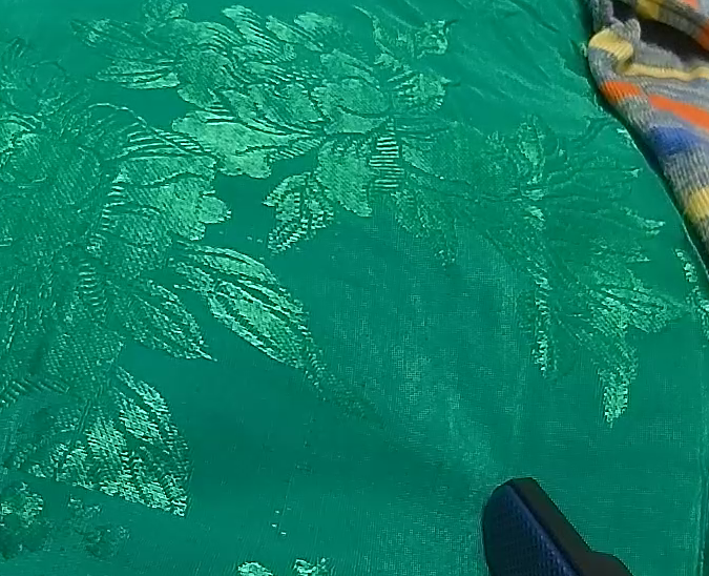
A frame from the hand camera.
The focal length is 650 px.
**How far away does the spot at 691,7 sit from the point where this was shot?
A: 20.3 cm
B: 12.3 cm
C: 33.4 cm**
A

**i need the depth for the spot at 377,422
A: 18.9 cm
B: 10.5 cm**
B

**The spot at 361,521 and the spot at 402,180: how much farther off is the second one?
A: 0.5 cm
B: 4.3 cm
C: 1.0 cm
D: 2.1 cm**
B

